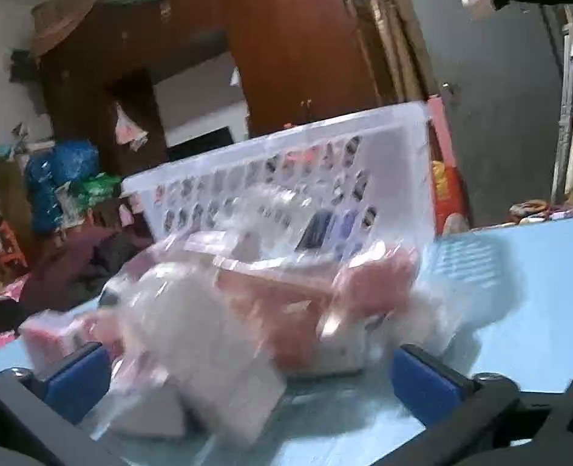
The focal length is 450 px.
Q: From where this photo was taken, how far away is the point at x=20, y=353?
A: Roughly 1.3ft
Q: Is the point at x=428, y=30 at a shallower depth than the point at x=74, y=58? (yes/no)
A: Yes
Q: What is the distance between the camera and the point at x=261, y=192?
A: Roughly 1.1ft
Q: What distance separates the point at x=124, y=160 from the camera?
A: Roughly 10.9ft
